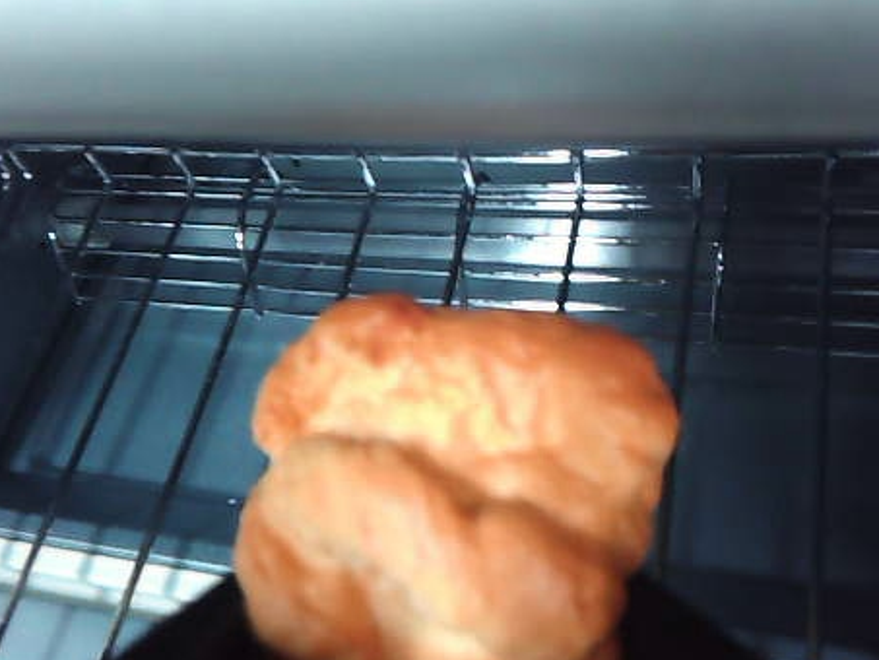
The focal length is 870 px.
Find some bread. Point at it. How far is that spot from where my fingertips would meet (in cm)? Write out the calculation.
Where the fingertips would meet: at (435, 579), depth ≈ 12.3 cm
Bread: at (445, 519), depth ≈ 9.1 cm
Ahead = object depth - fingertip depth = 9.1 - 12.3 = -3.2 cm
Right of the fingertips ≈ 0.1 cm
Down from the fingertips ≈ -1.4 cm
Distance = sqrt(ahead^2 + right^2 + down^2) = sqrt((-3.2)^2 + 0.1^2 + (-1.4)^2) = 3.5 cm
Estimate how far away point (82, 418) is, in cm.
25.0
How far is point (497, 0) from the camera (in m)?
0.073
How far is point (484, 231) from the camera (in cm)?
25.7
